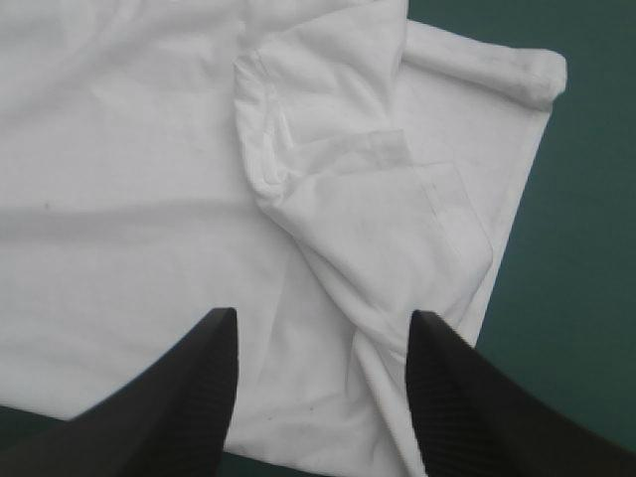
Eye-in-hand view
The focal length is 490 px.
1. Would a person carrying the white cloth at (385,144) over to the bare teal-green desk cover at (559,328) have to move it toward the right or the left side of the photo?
right
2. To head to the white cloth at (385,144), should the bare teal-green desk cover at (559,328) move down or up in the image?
up
